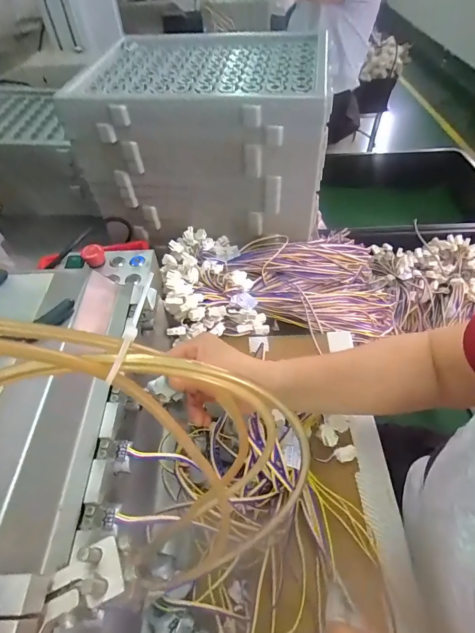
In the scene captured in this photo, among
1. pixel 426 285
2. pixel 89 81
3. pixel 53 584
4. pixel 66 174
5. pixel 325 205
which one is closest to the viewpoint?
pixel 53 584

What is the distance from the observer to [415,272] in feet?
2.87

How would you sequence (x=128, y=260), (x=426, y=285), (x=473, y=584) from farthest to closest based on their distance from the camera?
1. (x=426, y=285)
2. (x=128, y=260)
3. (x=473, y=584)

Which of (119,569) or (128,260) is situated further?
(128,260)

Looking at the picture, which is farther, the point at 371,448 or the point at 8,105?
the point at 8,105

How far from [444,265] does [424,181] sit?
21.25 inches

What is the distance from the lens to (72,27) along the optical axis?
35.91 inches

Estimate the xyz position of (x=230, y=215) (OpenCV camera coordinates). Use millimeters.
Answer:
(-13, -183, 634)

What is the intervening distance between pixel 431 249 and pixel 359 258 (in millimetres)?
379

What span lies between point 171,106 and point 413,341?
439 millimetres

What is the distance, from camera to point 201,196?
0.61 m

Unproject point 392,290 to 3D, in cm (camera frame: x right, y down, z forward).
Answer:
(27.3, -4.6, 61.6)

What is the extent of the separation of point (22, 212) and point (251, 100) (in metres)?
0.64

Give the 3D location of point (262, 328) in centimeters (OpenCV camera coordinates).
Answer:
(3.9, 1.9, 54.0)

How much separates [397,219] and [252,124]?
3.805ft

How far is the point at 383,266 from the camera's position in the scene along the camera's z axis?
0.87 m

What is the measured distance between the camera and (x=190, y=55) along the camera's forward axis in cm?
61.7

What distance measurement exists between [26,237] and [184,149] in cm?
55.5

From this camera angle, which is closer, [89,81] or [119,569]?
[119,569]

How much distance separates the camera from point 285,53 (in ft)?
1.93

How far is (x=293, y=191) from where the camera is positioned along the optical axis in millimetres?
589

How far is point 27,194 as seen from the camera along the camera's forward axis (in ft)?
2.64

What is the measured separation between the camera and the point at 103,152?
1.832ft
